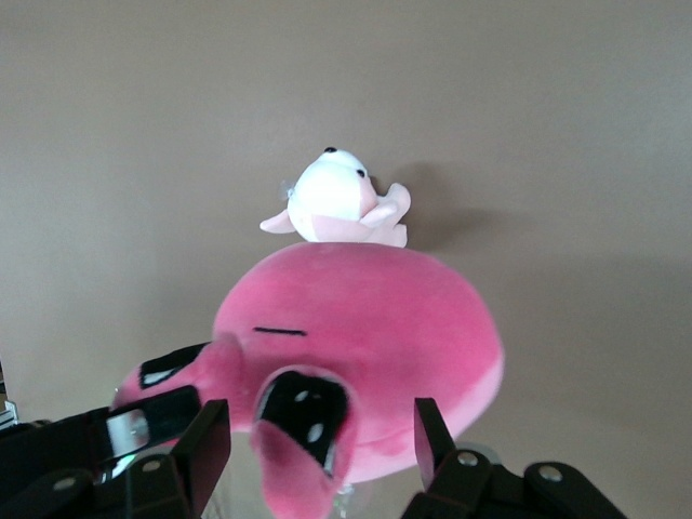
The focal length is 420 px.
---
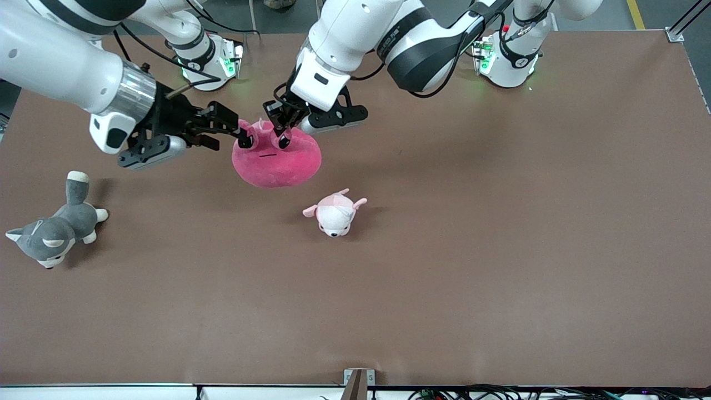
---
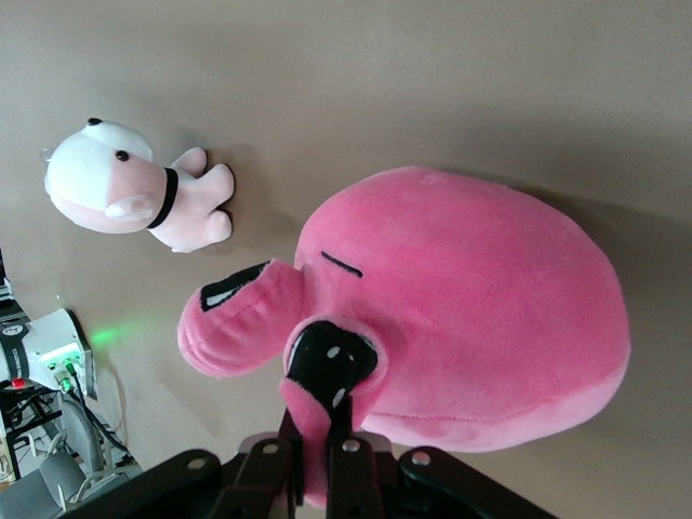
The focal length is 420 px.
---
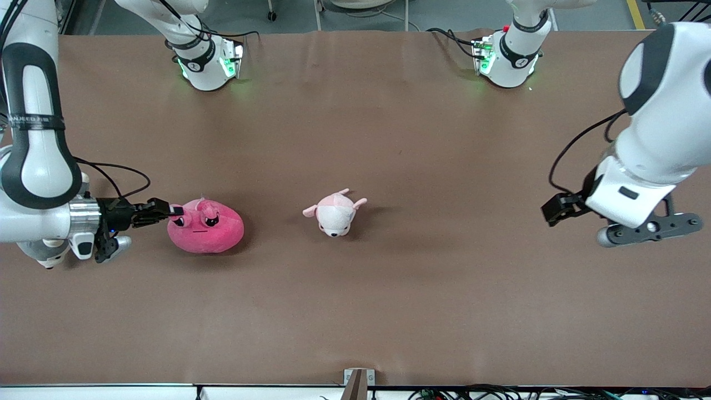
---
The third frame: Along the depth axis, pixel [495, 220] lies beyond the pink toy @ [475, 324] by 3cm.
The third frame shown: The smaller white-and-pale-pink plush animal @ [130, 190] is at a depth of 40cm.
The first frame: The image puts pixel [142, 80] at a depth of 77cm.
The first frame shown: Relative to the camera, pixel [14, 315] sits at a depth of 119cm.
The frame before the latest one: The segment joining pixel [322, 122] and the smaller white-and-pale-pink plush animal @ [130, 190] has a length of 20cm.
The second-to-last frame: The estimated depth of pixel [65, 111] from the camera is 79cm.
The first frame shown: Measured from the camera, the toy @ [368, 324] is 16cm away.
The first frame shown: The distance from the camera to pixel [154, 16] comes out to 73cm.
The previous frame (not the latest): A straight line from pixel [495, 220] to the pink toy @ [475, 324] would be 6cm long.
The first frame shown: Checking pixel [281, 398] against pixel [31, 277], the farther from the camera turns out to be pixel [31, 277].
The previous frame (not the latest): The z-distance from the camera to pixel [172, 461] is 11cm.
